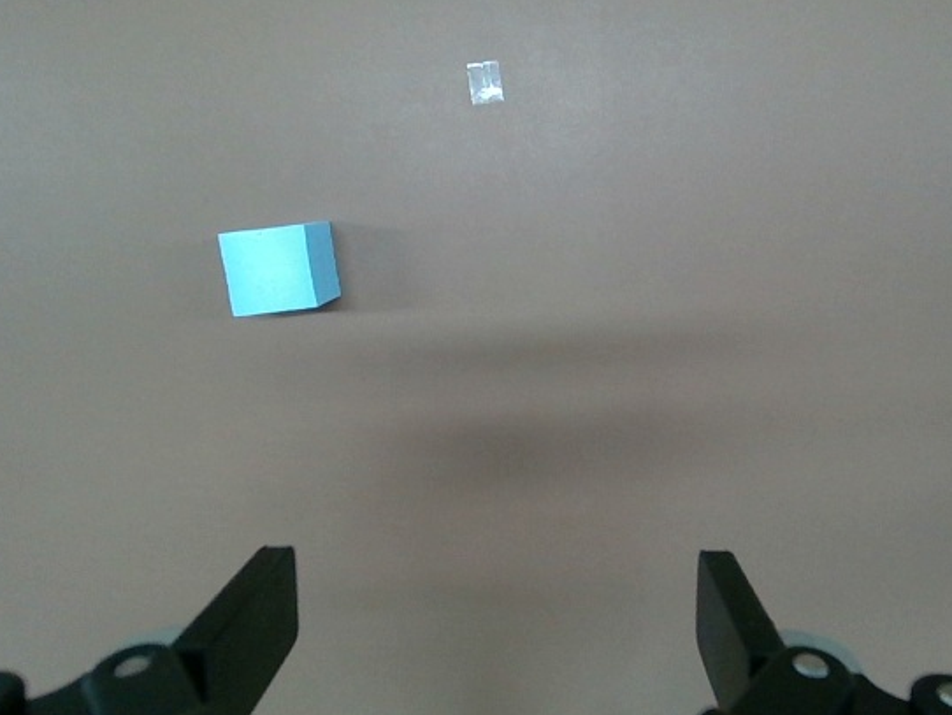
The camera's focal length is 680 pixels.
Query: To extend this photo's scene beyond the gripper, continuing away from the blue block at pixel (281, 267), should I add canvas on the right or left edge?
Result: right
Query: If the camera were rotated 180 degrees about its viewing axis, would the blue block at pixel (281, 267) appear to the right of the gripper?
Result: yes
